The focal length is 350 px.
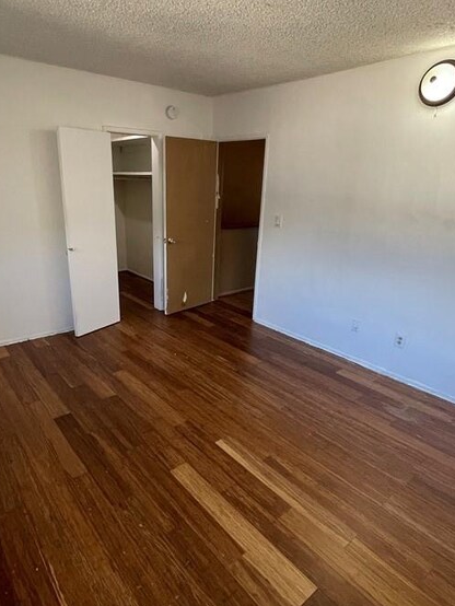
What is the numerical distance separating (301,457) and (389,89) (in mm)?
2818

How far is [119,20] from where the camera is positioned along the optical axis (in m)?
2.16

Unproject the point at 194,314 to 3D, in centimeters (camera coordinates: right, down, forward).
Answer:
(-44, 15, 437)

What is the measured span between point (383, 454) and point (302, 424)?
504 millimetres

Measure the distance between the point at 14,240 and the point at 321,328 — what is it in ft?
10.1

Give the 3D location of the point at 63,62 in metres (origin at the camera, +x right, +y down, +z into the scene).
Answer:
(-1.42, -2.06, 2.96)

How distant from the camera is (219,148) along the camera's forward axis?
14.5 feet

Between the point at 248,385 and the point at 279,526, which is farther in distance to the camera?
the point at 248,385

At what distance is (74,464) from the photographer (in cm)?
194

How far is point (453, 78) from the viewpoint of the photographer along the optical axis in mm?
2569

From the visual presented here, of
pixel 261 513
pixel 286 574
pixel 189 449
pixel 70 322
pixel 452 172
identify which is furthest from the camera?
pixel 70 322

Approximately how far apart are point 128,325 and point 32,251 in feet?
4.09

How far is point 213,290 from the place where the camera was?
16.1 ft

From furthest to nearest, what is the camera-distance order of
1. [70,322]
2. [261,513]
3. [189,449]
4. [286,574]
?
[70,322] > [189,449] > [261,513] > [286,574]

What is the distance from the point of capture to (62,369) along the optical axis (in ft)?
9.57

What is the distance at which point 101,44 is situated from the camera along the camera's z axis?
2524mm

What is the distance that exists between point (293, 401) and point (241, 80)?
9.97ft

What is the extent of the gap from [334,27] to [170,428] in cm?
273

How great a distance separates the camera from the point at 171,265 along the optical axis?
13.4ft

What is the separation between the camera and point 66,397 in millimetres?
2538

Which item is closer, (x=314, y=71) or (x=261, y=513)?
(x=261, y=513)

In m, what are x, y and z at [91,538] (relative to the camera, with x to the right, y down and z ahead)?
(-0.63, 1.08, 1.54)

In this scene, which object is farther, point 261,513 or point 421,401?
point 421,401
